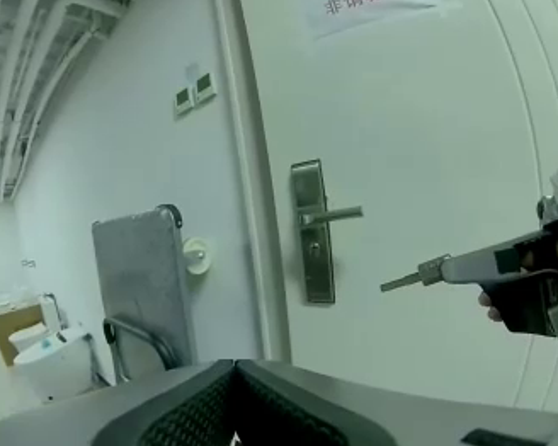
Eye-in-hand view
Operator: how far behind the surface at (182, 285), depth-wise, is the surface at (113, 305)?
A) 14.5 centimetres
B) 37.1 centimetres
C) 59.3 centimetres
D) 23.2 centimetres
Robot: D
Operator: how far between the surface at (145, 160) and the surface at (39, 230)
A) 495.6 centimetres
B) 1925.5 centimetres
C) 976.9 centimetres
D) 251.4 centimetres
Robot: D
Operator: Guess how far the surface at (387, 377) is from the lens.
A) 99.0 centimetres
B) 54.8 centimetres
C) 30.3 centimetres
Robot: B
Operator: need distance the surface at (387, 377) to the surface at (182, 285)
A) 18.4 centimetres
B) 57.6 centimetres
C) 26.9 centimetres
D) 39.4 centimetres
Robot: B
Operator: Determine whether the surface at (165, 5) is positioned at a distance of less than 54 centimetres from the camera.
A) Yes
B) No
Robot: B
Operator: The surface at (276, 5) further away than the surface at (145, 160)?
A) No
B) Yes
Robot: A
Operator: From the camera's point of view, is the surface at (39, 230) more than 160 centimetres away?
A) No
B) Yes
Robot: B
